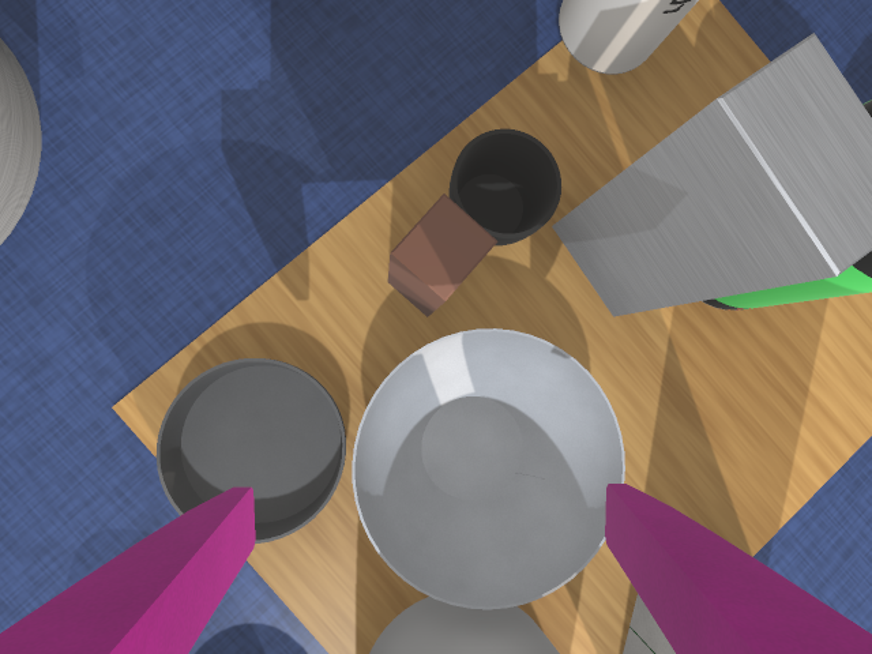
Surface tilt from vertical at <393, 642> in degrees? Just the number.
4
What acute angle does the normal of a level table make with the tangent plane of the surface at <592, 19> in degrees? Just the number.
0
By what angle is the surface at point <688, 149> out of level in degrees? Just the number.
90
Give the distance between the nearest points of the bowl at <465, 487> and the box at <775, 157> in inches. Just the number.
1.7
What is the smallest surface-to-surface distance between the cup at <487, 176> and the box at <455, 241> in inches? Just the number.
0.3
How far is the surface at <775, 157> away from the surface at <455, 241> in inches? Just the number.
3.8
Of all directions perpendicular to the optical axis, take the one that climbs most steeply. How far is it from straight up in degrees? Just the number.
83
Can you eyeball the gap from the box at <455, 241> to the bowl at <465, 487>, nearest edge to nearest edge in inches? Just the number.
0.5
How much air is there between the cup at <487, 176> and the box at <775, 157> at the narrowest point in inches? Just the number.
0.4
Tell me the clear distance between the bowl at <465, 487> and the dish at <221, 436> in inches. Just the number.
0.5
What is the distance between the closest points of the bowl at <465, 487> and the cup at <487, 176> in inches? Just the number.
1.5
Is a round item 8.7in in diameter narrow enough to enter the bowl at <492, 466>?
Nope
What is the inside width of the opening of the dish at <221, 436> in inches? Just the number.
3.0
